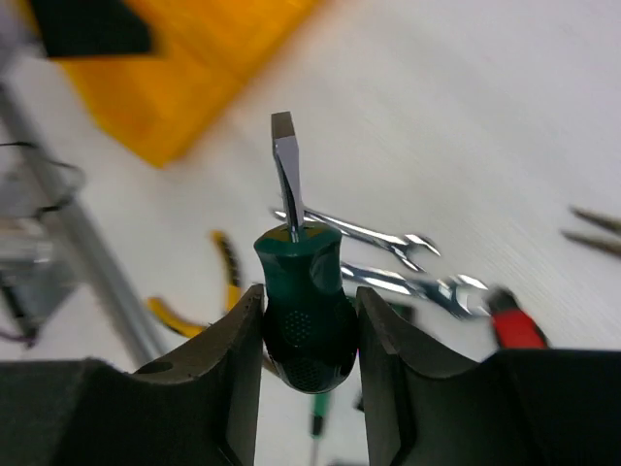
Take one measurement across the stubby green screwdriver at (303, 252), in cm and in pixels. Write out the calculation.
Real size ≈ 2.6 cm
Endpoints: (259, 256), (339, 249)
Apparent size = sqrt((339 - 259)^2 + (256 - 249)^2) = 80 px
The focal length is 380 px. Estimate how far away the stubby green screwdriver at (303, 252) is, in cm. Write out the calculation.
Distance from the camera = focal length * real size / apparent size = 380 * 2.6 / 80 = 12.3 cm
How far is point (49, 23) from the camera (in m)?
0.20
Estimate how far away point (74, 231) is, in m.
0.44
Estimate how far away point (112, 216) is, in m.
0.42
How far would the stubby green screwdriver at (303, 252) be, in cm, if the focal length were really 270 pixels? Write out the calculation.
Distance from the camera = focal length * real size / apparent size = 270 * 2.6 / 80 = 8.8 cm
